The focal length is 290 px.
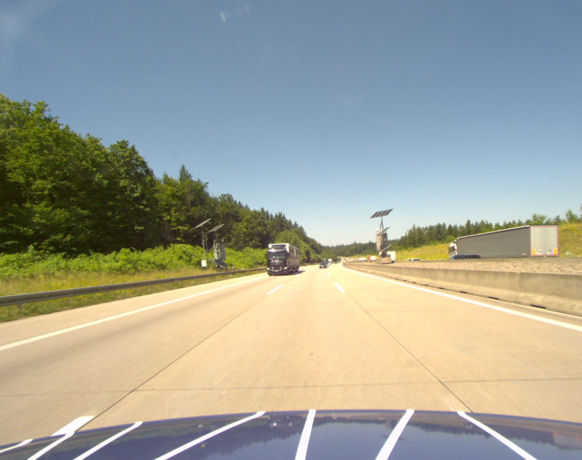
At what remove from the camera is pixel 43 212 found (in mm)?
31519

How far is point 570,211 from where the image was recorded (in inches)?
1666

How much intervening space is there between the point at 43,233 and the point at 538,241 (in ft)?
154

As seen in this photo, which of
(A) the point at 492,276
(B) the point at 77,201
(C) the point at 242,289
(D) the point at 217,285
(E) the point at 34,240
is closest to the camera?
(A) the point at 492,276

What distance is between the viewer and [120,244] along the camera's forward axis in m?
39.8

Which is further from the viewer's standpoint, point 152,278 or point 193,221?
point 193,221

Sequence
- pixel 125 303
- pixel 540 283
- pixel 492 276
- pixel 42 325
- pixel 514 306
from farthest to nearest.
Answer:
pixel 125 303, pixel 492 276, pixel 42 325, pixel 514 306, pixel 540 283

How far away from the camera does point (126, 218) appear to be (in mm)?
42214

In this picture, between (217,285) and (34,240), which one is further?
(34,240)

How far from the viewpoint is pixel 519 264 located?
12.9m

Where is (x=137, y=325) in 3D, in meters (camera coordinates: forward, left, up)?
(8.33, 4.34, -2.75)

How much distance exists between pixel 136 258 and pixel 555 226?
3439 centimetres

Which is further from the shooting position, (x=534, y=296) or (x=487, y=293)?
(x=487, y=293)

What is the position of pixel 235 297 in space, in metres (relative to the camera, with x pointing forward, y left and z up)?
(14.45, 2.74, -3.41)

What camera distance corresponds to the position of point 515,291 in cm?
875

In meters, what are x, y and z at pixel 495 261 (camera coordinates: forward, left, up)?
(14.80, -11.14, -1.73)

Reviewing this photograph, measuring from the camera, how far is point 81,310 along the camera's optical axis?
11.8 meters

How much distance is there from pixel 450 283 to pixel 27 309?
1709 centimetres

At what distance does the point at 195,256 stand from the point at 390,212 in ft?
76.6

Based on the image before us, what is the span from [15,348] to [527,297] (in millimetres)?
13336

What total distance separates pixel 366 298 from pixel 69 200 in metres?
40.8

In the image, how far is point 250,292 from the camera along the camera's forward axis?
16500 millimetres

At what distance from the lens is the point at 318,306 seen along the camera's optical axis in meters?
10.3
